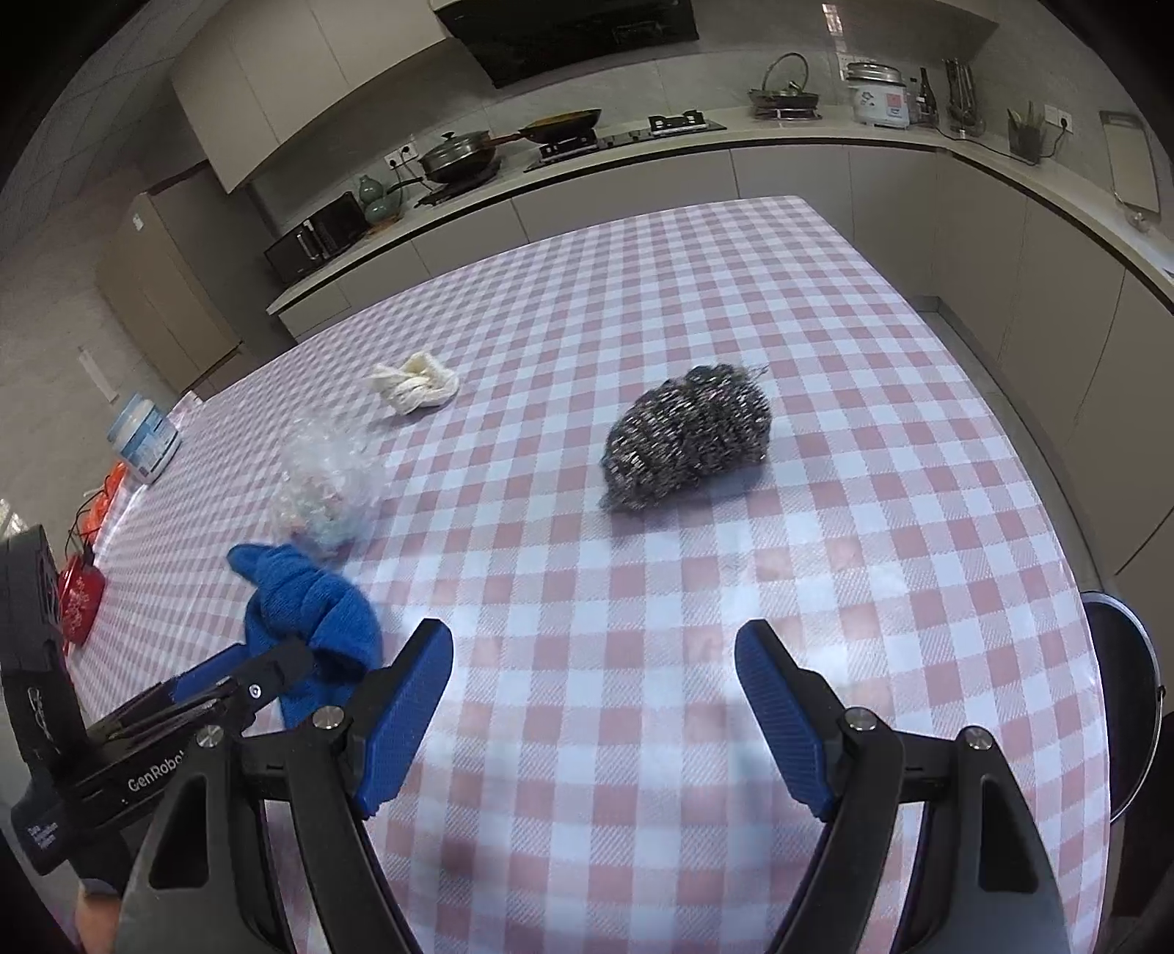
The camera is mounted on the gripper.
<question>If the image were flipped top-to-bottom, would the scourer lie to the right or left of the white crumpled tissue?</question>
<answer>right</answer>
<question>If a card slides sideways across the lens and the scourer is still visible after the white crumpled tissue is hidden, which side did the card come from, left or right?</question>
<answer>left</answer>
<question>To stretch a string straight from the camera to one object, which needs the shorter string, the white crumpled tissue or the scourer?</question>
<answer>the scourer</answer>
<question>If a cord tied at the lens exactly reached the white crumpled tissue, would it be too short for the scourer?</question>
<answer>no</answer>
